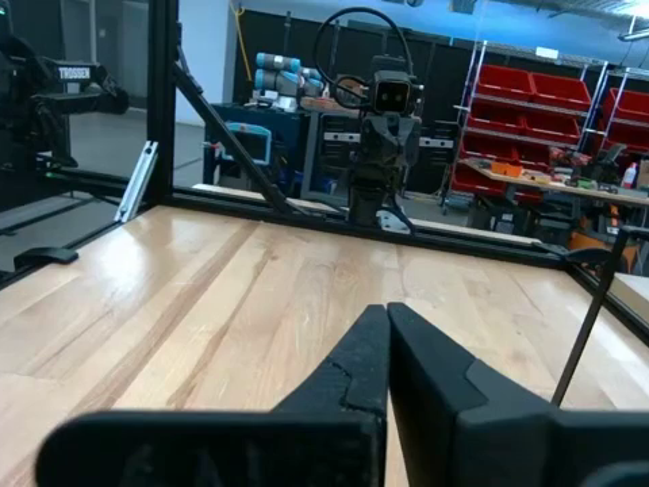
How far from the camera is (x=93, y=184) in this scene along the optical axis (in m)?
0.772

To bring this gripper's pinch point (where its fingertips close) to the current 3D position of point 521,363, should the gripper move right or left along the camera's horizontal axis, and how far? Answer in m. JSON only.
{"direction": "right", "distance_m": 0.188}

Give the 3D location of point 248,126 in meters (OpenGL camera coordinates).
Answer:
(-0.425, 0.654, -2.464)

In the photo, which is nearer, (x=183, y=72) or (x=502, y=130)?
(x=183, y=72)

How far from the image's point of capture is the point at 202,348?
0.395m

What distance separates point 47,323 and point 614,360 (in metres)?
0.576

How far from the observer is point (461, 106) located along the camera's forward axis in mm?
3639

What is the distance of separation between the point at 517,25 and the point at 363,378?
448.7 cm

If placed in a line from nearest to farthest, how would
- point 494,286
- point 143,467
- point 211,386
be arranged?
point 143,467 → point 211,386 → point 494,286

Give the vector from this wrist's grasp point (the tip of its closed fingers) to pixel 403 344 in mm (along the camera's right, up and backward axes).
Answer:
(1, 0, 26)

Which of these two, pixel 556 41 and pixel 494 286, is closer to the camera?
pixel 494 286

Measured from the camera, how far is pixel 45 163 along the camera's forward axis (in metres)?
0.772

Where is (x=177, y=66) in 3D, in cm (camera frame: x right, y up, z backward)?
(-22.6, 27.3, -68.1)

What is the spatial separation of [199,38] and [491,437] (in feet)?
14.817

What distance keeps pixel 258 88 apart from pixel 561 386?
8.219 ft

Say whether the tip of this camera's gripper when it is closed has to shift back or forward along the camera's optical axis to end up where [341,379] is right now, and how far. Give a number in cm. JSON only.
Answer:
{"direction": "back", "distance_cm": 4.2}

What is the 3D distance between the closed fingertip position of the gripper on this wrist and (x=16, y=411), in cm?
30.8

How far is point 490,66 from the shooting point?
3.535 metres

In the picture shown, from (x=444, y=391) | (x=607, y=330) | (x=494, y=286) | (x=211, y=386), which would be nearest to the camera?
(x=444, y=391)

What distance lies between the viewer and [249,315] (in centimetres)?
45.9

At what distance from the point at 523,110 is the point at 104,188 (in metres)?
3.590

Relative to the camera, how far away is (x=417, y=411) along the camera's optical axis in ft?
0.247

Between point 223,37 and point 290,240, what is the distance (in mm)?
3802

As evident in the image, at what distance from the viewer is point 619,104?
11.882 ft

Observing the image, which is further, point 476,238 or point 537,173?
point 537,173

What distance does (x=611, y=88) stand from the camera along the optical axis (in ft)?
12.056

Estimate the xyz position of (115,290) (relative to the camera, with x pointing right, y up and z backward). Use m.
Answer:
(-0.222, -0.050, -0.471)
